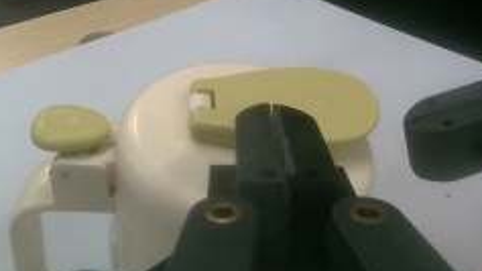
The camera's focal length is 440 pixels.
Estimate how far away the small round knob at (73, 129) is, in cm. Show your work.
True size: about 2.2 cm
Endpoints: (31, 129), (112, 129)
Apparent size = 112 - 31 = 81 px
Depth = focal length * true size / apparent size = 440 * 2.2 / 81 = 12.0 cm
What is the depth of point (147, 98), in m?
0.132
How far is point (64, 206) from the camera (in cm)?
13.0
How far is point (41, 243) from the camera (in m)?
0.151
